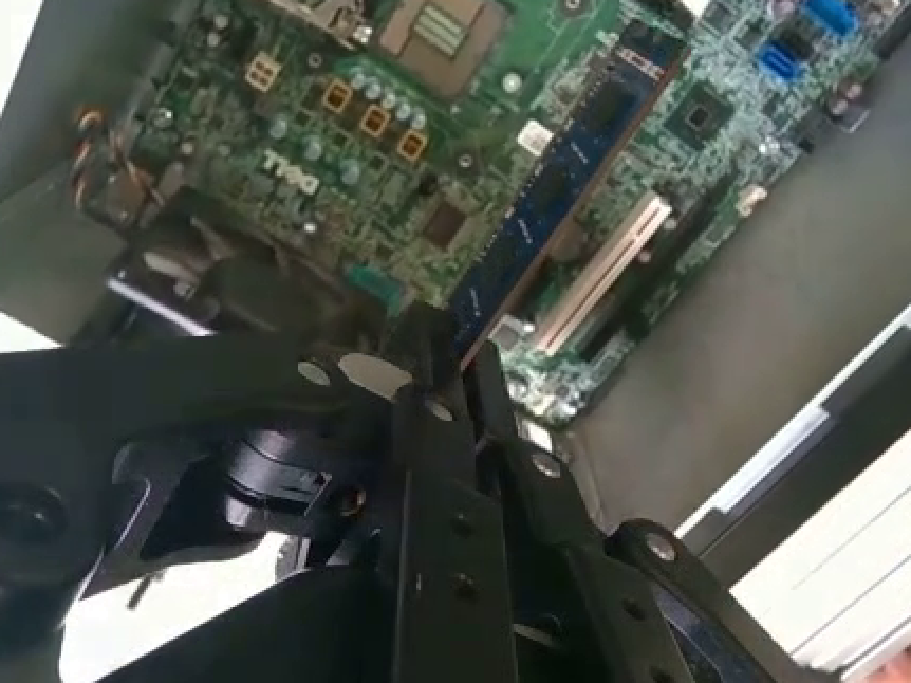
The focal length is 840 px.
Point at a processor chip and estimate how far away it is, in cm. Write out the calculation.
Pixel: (447, 22)
Endpoints: (400, 3), (485, 58)
Size in the image = sqrt((485 - 400)^2 + (58 - 3)^2) = 101 px
True size: about 4.0 cm
Distance = focal length * true size / size in the image = 840 * 4.0 / 101 = 33.3 cm
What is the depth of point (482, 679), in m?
0.071
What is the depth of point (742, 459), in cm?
30.1
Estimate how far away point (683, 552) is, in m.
0.116
